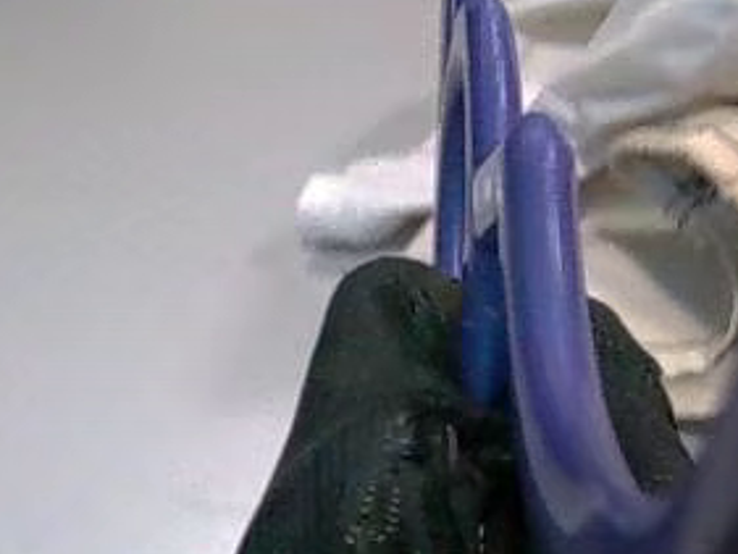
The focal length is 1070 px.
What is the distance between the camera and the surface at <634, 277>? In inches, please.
12.9 in.
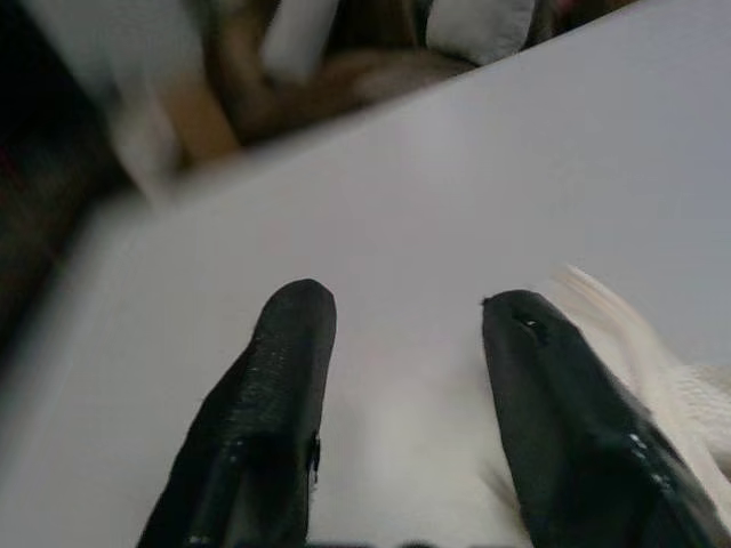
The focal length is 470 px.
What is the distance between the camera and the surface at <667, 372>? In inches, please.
6.8 in.
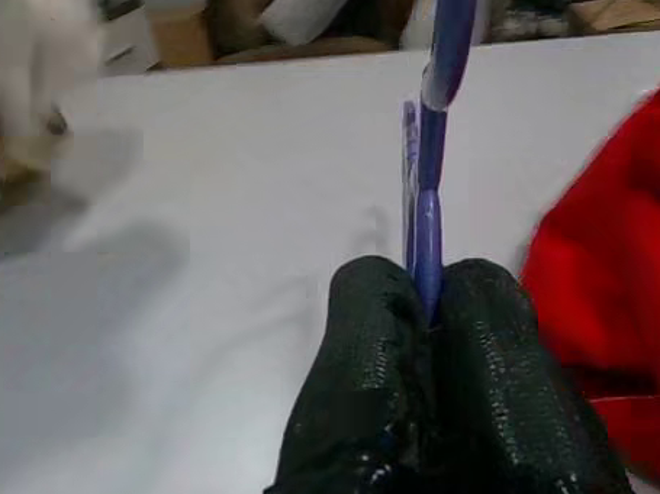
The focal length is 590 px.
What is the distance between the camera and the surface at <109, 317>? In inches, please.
12.6 in.
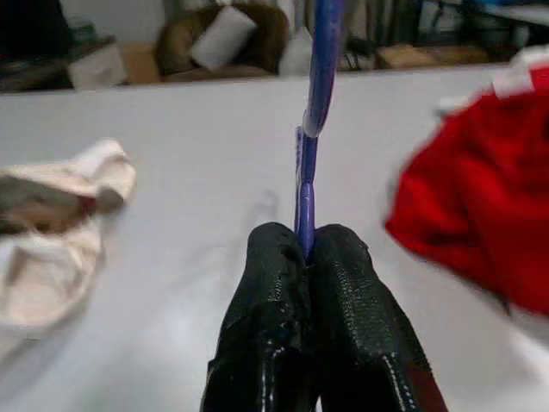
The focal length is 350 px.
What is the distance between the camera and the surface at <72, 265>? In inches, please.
10.0 in.
